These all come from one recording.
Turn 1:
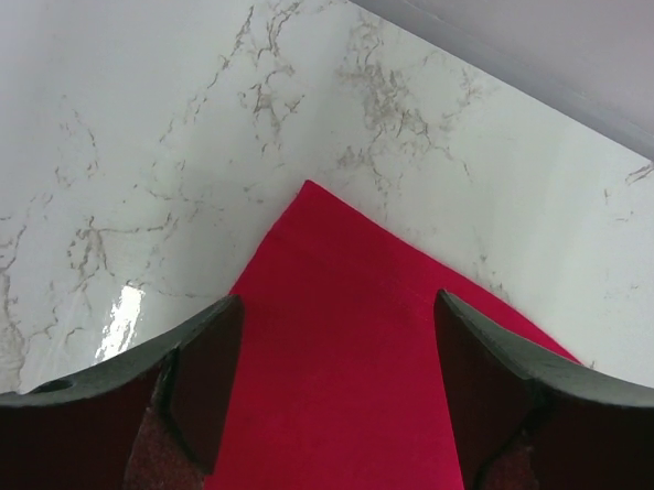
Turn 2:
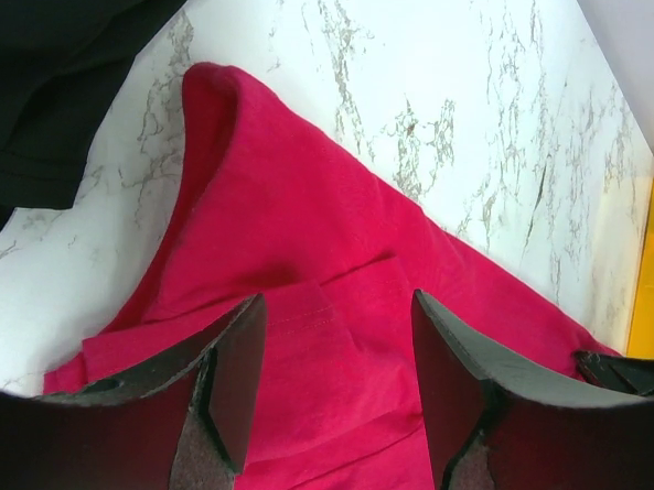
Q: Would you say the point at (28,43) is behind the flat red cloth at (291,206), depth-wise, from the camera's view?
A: no
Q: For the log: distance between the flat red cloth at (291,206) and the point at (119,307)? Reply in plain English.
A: The point at (119,307) lies at a distance from the flat red cloth at (291,206) of about 90 millimeters.
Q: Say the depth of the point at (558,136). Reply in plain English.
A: The point at (558,136) is at a depth of 429 millimeters.
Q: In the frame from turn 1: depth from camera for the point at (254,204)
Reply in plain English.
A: The camera is separated from the point at (254,204) by 156 millimeters.
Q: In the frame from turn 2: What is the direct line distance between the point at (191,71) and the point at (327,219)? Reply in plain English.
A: distance from the point at (191,71) to the point at (327,219) is roughly 96 millimeters
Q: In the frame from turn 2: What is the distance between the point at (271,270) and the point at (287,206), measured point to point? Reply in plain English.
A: Measured point to point, the point at (271,270) and the point at (287,206) are 33 millimeters apart.
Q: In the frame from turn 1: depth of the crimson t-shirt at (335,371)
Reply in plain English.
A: The distance between the lens and the crimson t-shirt at (335,371) is 163 millimeters.
